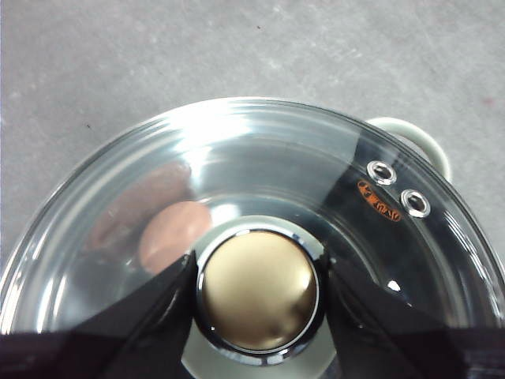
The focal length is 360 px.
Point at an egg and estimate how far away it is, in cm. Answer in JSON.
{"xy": [173, 235], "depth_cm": 23.3}
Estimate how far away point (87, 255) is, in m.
0.195
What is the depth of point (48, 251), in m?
0.183
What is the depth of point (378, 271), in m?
0.242
